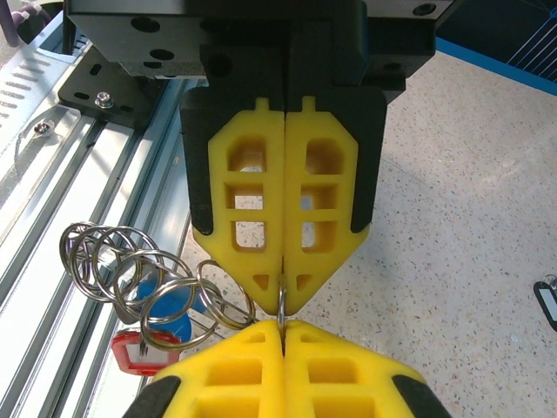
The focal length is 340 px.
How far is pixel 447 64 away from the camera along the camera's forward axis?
0.533 m

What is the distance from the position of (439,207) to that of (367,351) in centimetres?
30.8

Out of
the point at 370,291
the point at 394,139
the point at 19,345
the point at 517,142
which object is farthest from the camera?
the point at 517,142

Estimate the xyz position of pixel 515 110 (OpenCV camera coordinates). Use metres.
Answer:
(0.363, -0.157, 0.518)

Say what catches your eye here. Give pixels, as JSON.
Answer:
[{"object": "rings", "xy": [149, 262]}, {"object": "red tag", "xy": [137, 355]}, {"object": "blue tag", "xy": [164, 304]}]

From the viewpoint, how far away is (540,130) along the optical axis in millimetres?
508

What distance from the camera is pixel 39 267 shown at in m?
0.204

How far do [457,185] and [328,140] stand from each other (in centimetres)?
33.6

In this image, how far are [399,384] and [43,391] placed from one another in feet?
0.638

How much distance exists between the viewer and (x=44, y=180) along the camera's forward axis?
0.761 ft

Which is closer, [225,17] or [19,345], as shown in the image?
[225,17]

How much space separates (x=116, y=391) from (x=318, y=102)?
0.187m

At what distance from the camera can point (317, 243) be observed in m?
0.105

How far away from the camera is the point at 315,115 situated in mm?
88

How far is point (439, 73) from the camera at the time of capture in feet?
1.655

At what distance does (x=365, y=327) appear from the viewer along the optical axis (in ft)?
0.814

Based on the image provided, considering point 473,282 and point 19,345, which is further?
point 473,282

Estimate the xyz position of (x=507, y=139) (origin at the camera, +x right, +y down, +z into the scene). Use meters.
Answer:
(0.312, -0.099, 0.461)
